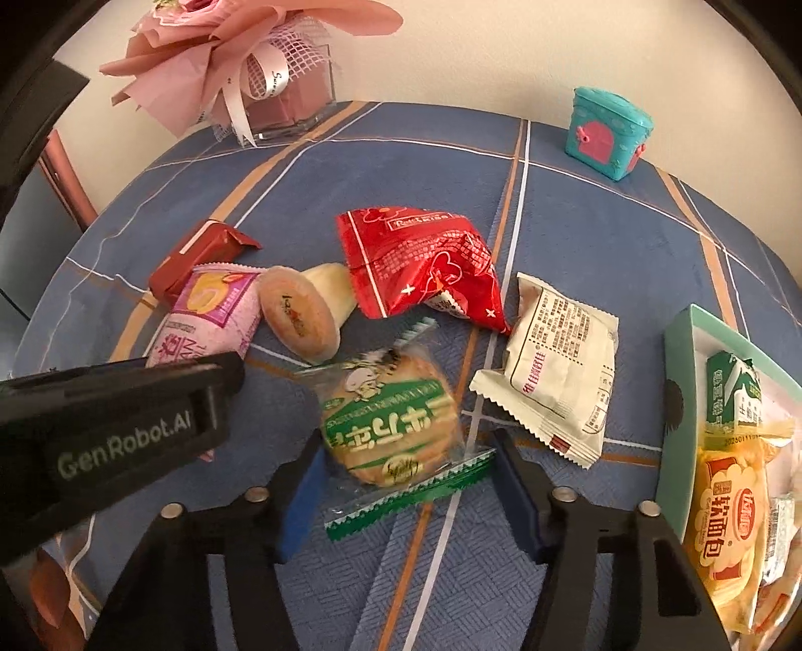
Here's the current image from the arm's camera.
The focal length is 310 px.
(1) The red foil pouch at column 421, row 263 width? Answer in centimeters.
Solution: approx. 6.4 cm
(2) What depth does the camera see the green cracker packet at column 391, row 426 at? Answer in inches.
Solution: approx. 4.0 in
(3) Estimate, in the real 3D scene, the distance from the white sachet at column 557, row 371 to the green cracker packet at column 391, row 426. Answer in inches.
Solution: approx. 2.8 in
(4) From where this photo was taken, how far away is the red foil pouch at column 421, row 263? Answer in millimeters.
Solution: approx. 108 mm
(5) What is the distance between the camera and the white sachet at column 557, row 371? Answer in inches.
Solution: approx. 4.6 in
